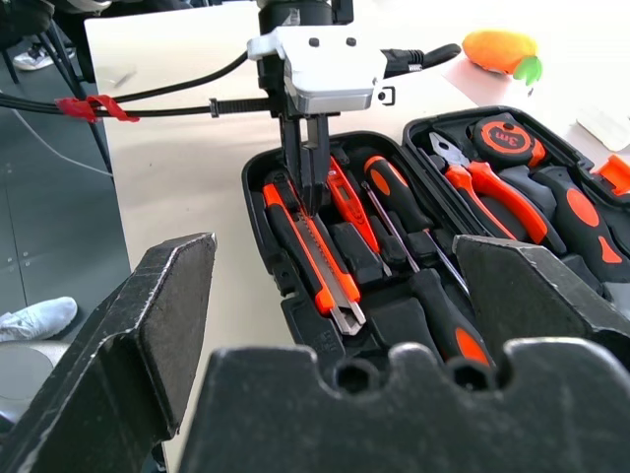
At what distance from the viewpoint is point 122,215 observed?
0.978 ft

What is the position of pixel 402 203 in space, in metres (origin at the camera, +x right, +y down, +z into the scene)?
(0.069, -0.025, 0.295)

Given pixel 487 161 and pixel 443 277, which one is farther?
pixel 487 161

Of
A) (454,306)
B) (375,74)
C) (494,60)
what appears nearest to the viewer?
(375,74)

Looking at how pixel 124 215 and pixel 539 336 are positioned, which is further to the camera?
pixel 124 215

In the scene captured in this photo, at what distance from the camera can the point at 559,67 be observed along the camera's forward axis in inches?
16.94

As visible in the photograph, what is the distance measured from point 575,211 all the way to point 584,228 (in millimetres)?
16

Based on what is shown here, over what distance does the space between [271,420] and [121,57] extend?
19.80 inches

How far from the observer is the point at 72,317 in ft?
3.36

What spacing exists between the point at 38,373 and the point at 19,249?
1.05m

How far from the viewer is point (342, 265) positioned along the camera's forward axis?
260 millimetres

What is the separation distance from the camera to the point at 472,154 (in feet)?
1.10

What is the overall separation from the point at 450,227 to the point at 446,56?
115 millimetres

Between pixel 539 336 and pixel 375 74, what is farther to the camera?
pixel 375 74

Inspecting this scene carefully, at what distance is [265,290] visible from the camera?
0.852 ft

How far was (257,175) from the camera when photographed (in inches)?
12.07

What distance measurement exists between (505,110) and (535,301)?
1.179 feet

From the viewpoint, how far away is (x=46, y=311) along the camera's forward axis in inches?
38.64

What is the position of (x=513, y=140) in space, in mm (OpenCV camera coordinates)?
(178, -84, 340)

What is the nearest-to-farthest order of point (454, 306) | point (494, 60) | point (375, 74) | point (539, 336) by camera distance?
point (539, 336), point (375, 74), point (454, 306), point (494, 60)

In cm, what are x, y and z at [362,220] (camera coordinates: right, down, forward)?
(3.8, -1.2, 28.8)

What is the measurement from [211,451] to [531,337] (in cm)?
5.9

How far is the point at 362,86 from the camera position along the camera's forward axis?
17.9 centimetres
